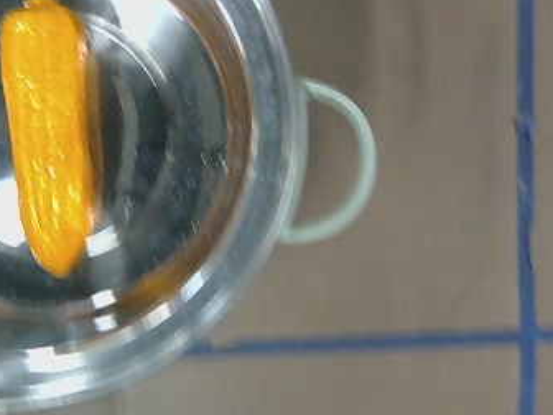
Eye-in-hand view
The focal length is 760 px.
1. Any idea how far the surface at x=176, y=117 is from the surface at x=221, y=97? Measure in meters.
0.039
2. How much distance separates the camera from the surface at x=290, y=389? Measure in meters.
0.462
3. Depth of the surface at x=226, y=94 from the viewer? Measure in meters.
0.354
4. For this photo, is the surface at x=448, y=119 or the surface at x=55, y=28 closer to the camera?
surface at x=55, y=28
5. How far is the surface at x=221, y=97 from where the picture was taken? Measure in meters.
0.366
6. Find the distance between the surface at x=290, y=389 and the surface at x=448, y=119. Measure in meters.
0.186
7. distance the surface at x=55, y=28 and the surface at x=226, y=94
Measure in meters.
0.087
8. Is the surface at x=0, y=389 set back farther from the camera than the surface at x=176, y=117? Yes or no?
No.
